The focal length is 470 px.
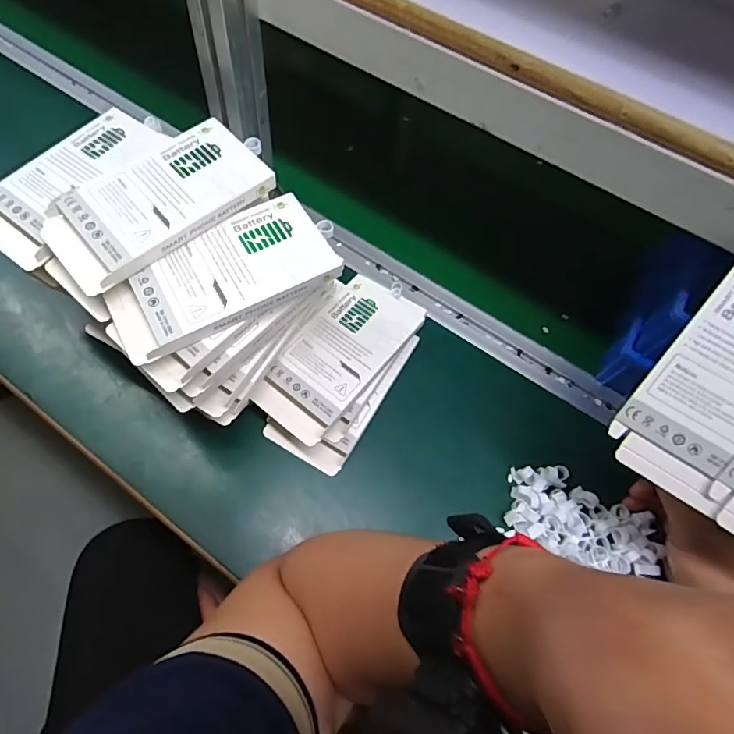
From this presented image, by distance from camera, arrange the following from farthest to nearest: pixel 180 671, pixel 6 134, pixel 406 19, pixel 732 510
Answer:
1. pixel 6 134
2. pixel 406 19
3. pixel 732 510
4. pixel 180 671

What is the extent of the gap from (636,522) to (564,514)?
63 millimetres

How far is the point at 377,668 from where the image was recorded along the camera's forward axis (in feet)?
0.695

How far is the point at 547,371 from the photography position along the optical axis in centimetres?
47.5

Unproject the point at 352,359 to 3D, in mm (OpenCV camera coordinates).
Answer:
(-13, -7, 400)

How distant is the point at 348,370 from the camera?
395 mm

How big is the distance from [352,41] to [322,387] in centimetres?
43.4

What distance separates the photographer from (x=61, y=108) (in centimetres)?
65.8

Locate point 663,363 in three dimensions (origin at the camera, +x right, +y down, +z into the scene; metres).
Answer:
(0.177, -0.002, 0.298)

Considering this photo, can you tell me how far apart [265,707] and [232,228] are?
283 mm

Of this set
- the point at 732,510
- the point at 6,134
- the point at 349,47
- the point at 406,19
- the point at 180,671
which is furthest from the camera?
the point at 6,134

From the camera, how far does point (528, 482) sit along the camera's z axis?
1.327 feet

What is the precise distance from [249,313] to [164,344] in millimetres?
58

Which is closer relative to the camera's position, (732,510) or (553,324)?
(732,510)

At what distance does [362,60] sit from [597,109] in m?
0.362

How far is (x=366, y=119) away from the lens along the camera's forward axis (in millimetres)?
594

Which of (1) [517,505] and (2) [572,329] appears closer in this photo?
(1) [517,505]

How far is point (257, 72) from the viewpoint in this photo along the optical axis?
410 mm

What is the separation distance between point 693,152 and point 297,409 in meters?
0.310

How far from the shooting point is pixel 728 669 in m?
0.092

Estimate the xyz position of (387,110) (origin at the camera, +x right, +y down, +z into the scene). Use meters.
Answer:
(0.023, -0.315, 0.581)

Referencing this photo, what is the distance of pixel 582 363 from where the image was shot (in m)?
0.479

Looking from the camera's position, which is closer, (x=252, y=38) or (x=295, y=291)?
(x=295, y=291)
